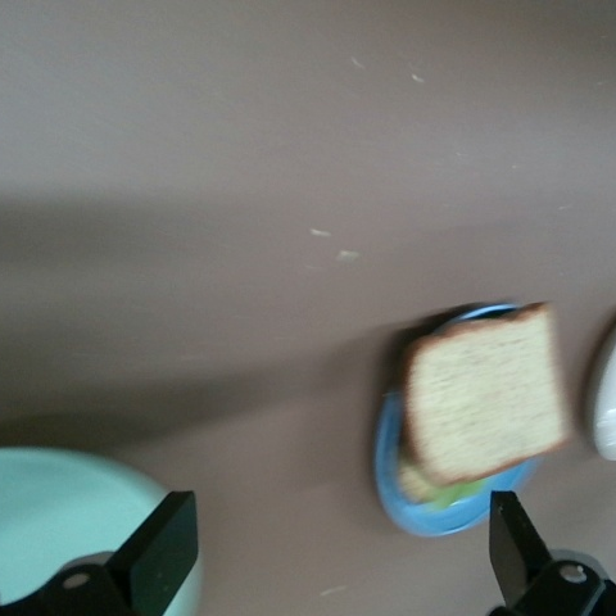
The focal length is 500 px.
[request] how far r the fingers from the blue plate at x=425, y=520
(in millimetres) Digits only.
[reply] 286
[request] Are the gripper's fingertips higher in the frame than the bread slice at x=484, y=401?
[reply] no
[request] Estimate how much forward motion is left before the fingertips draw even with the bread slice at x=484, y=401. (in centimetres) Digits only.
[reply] 22
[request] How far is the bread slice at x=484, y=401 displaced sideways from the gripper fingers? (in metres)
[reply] 0.09 right
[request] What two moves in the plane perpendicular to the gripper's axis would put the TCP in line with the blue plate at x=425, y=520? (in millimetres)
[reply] 51 right / 136 down
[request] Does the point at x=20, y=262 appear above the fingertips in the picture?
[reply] yes
